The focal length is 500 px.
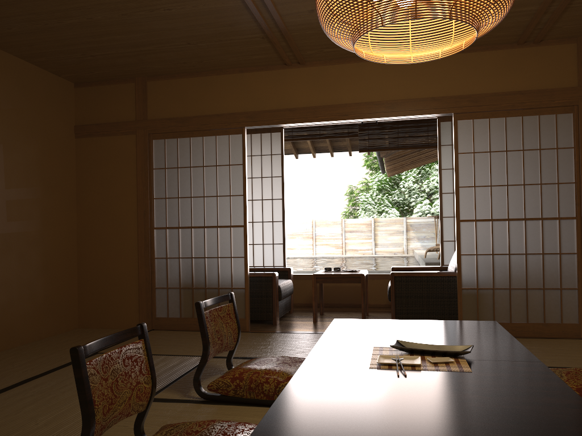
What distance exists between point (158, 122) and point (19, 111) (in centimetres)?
120

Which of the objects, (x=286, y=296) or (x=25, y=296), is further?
(x=286, y=296)

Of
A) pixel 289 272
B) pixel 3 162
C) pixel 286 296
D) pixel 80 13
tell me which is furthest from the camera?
pixel 289 272

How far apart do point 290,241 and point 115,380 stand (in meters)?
10.7

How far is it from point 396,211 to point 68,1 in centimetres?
1341

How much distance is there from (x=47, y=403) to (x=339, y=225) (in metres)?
9.96

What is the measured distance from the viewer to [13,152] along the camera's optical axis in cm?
431

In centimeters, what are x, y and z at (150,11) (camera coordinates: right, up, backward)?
(-99, 152, -354)

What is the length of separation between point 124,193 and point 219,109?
1.28 meters

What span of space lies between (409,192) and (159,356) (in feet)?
45.9

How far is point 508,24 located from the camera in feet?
12.8

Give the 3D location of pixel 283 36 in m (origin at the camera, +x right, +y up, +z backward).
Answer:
(-0.06, 1.54, -4.04)

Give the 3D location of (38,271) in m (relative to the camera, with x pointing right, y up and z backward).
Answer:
(-2.29, -0.40, -4.58)

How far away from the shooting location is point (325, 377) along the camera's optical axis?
6.39ft

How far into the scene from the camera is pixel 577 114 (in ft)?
13.8

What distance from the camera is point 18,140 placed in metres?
4.37

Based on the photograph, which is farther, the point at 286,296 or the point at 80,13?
the point at 286,296

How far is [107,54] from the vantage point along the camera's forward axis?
4.36 m

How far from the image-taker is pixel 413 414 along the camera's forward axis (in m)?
1.53

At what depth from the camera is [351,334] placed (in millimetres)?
2770

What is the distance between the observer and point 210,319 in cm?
293

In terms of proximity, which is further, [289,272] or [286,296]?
[289,272]

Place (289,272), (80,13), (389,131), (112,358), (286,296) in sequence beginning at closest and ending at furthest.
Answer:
(112,358) → (80,13) → (286,296) → (289,272) → (389,131)
